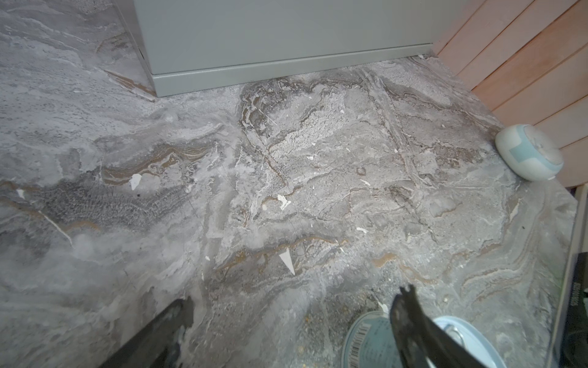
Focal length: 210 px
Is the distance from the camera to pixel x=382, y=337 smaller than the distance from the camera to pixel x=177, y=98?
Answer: Yep
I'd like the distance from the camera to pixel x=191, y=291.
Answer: 14 centimeters
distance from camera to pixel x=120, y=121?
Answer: 17 centimeters
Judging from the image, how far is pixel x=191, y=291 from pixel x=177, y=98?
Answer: 16 centimeters
